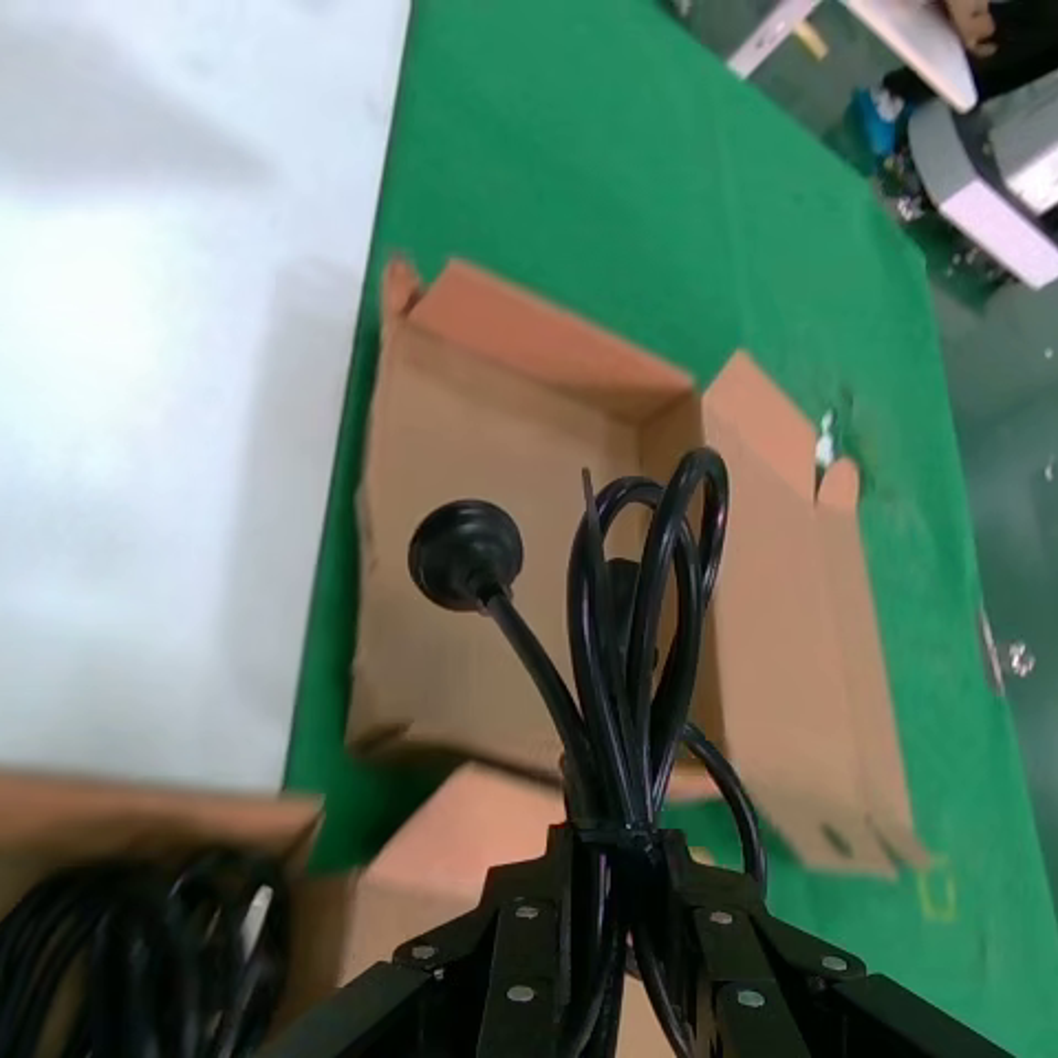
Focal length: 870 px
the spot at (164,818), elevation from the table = 38 millimetres
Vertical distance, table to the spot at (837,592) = 0 millimetres
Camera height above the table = 343 millimetres
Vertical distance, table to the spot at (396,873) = 39 millimetres
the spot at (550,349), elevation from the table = 29 millimetres
